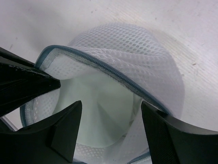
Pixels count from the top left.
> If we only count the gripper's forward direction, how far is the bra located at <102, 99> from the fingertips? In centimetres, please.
3.5
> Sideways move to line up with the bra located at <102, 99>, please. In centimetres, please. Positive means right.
-1.3
